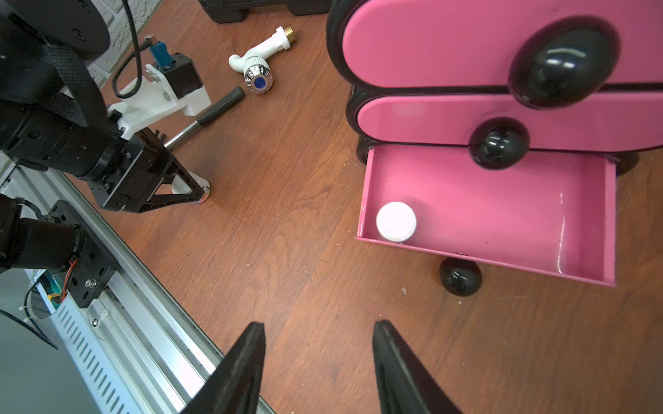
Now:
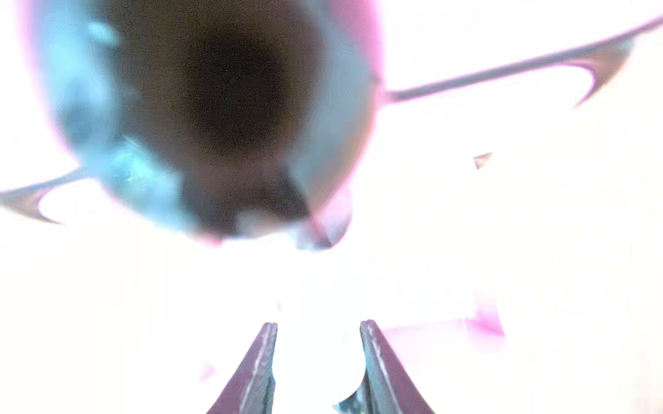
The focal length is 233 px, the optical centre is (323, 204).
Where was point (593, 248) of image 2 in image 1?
out of view
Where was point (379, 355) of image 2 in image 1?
moved
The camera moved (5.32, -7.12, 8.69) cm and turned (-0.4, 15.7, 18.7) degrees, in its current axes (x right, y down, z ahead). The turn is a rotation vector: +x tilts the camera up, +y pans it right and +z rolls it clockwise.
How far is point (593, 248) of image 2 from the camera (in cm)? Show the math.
Match in image 1: out of view, so can't triangulate
Estimated depth ≈ 15.0 cm
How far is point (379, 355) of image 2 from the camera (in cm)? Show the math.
Match in image 1: it moved, so can't triangulate
Estimated depth ≈ 7.3 cm
